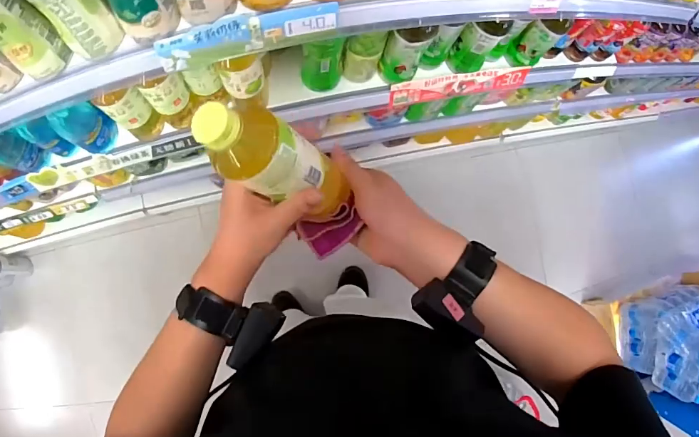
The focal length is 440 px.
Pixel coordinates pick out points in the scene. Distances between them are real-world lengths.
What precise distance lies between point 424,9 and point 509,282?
0.310m

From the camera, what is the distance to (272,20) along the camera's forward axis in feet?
1.372

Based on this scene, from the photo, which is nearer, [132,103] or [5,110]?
[5,110]

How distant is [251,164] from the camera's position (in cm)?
31.2

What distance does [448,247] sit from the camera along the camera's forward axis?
400 millimetres

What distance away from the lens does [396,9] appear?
44.9 cm

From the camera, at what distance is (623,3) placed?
19.14 inches

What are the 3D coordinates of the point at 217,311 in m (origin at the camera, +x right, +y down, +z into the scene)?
(-0.122, 0.086, 0.387)

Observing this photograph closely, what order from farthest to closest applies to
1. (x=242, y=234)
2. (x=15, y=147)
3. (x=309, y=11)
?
1. (x=15, y=147)
2. (x=309, y=11)
3. (x=242, y=234)

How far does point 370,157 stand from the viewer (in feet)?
4.465

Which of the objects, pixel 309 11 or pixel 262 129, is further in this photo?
pixel 309 11

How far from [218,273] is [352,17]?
0.303 meters

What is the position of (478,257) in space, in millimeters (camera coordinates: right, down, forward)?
(121, 35, 394)

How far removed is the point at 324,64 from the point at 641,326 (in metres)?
1.294

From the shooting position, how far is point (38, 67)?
0.349m

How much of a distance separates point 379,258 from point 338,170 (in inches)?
3.86

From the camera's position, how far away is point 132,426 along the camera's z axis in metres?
0.330

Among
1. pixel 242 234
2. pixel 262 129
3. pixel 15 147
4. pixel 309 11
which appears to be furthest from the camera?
pixel 15 147

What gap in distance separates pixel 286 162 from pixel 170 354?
8.02 inches

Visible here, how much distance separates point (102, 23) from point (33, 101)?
17.3 cm

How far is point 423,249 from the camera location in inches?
15.68

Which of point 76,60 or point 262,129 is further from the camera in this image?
point 76,60

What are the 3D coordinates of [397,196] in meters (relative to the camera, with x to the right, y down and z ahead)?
(0.046, -0.020, 0.410)
